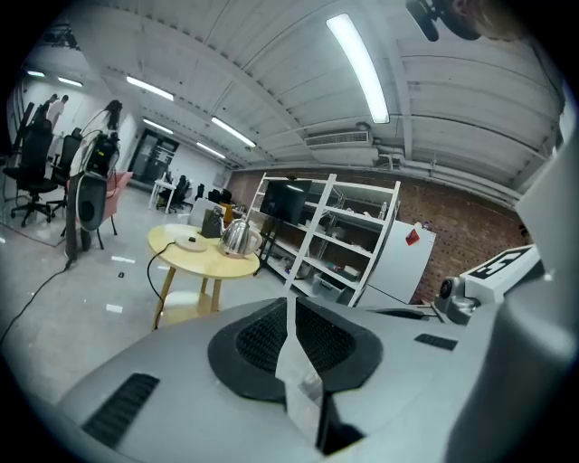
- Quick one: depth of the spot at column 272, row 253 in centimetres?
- The photo places the spot at column 272, row 253 at a depth of 306 centimetres.
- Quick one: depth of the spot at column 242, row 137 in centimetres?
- The photo places the spot at column 242, row 137 at a depth of 279 centimetres.
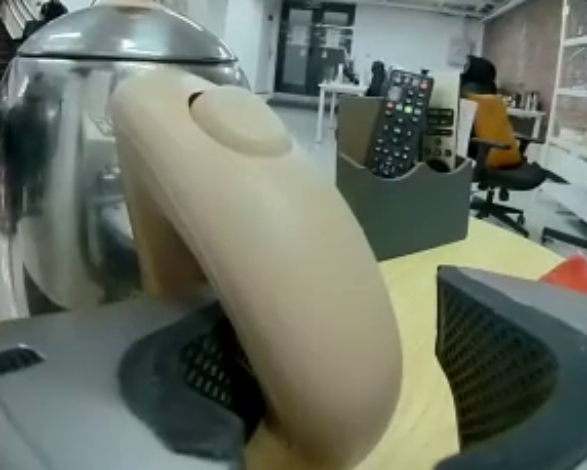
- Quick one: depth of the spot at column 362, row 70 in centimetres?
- The photo places the spot at column 362, row 70 at a depth of 441 centimetres.
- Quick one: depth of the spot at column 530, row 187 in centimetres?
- The photo places the spot at column 530, row 187 at a depth of 149 centimetres.
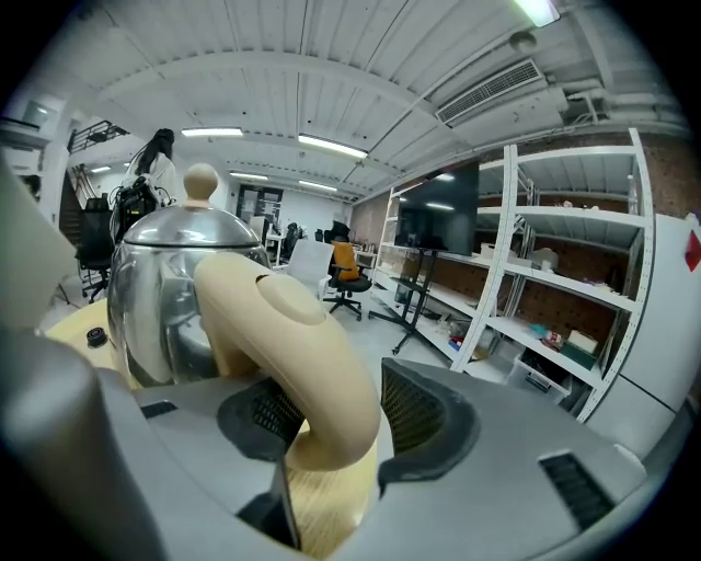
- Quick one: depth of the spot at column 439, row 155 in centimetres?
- The photo places the spot at column 439, row 155 at a depth of 244 centimetres.
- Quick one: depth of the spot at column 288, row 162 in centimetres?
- The photo places the spot at column 288, row 162 at a depth of 402 centimetres.
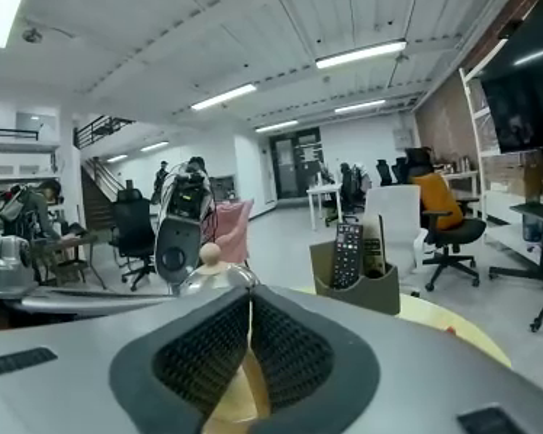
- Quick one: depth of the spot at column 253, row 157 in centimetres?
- The photo places the spot at column 253, row 157 at a depth of 522 centimetres.
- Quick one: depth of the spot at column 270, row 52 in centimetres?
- The photo places the spot at column 270, row 52 at a depth of 265 centimetres.
